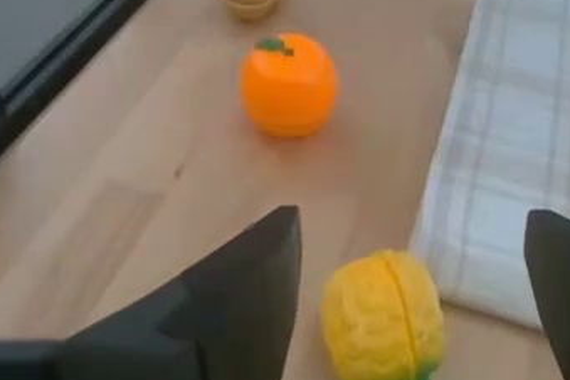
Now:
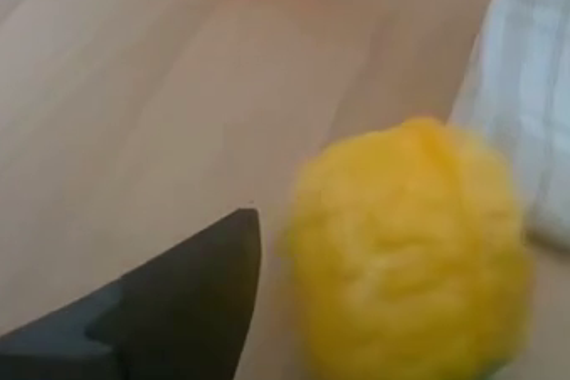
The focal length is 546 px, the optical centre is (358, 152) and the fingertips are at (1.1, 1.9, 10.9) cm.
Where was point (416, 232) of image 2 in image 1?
[381, 304]
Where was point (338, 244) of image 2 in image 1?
[346, 313]
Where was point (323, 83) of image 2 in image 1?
[334, 228]
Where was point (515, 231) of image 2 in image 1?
[433, 301]
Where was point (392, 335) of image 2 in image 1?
[372, 352]
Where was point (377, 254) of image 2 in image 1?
[363, 315]
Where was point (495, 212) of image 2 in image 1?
[418, 293]
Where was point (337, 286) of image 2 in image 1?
[346, 333]
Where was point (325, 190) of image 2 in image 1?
[338, 288]
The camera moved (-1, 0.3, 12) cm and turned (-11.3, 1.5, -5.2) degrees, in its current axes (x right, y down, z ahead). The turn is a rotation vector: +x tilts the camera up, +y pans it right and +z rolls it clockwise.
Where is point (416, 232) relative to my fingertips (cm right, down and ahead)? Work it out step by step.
Same point in image 1: (381, 304)
Lens distortion: small
Corrected for the turn = (381, 304) rotated by (11.3, -1.5, 5.2) degrees = (358, 193)
Parallax in x = 358 - 416 = -58 px
Pixels from centre = 358 - 358 = 0 px
Depth = (focal length * move right - pixels from centre * move ahead) / parallax = (546 * (-1) - 0 * 12) / (-58) = (-546 - 0) / (-58) = -546 / (-58) = 9.4 cm
Right of the camera = (x - centre x) * depth / focal length = (416 - 358) * 9.4 / 546 = 1.0 cm
Down from the camera = (y - centre y) * depth / focal length = (232 - 152) * 9.4 / 546 = 1.4 cm
Offset = (right, down, depth) - fingertips = (1.0, 1.4, 9.4) - (1.1, 1.9, 10.9) = (-0.1, -0.5, -1.5) cm
If I closed now, would that point be between the fingertips? yes
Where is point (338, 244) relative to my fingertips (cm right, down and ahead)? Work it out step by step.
Same point in image 1: (346, 313)
Lens distortion: small
Corrected for the turn = (346, 313) rotated by (11.3, -1.5, 5.2) degrees = (323, 199)
Parallax in y = 199 - 244 = -45 px
Pixels from centre = 199 - 152 = 47 px
Depth = (focal length * move down - pixels from centre * move ahead) / parallax = (546 * 0.3 - 47 * 12) / (-45) = (163.8 - 564) / (-45) = -400.2 / (-45) = 8.9 cm
Right of the camera = (x - centre x) * depth / focal length = (338 - 358) * 8.9 / 546 = -0.3 cm
Down from the camera = (y - centre y) * depth / focal length = (244 - 152) * 8.9 / 546 = 1.5 cm
Offset = (right, down, depth) - fingertips = (-0.3, 1.5, 8.9) - (1.1, 1.9, 10.9) = (-1.4, -0.4, -2.0) cm
If I closed now, would that point be between the fingertips? maybe
